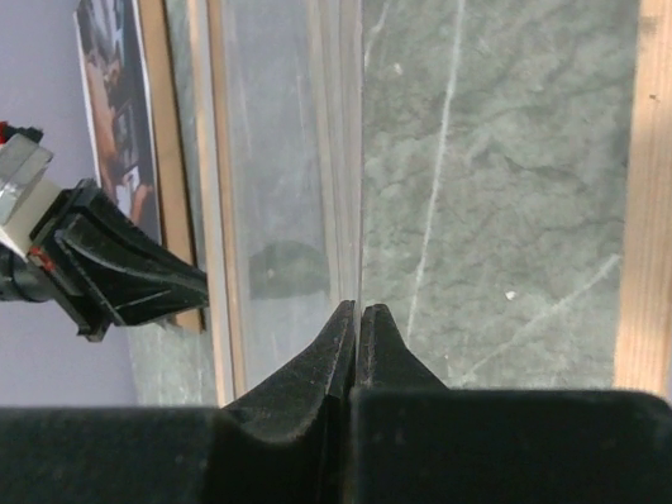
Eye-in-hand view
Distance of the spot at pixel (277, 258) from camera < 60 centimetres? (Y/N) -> Y
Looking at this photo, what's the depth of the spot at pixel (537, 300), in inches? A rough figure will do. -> Approx. 7 inches
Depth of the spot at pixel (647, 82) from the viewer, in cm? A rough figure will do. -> Approx. 13 centimetres
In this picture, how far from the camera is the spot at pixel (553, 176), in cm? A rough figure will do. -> Approx. 18 centimetres
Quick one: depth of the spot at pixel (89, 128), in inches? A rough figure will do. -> Approx. 32 inches
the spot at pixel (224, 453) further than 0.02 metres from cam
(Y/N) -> Y
